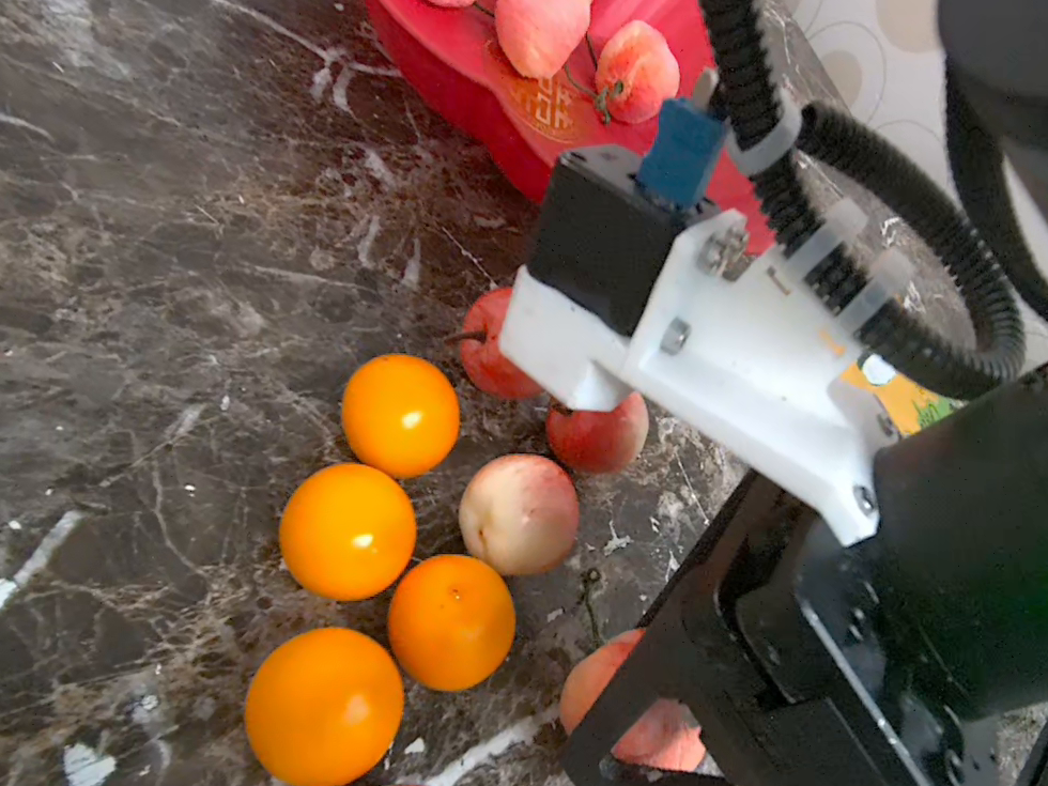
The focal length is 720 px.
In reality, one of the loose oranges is 33 mm wide.
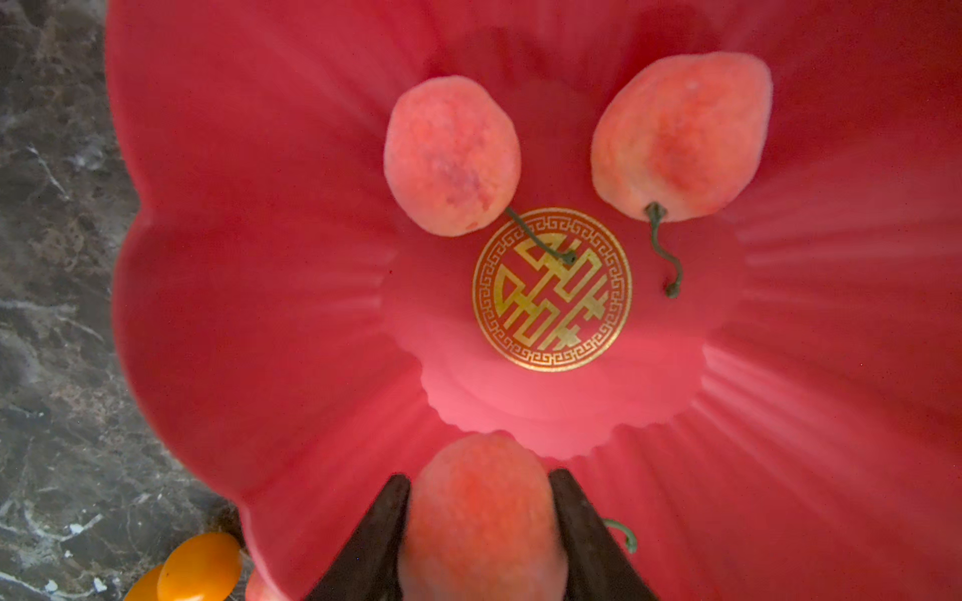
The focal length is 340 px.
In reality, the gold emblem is 61 mm wide.
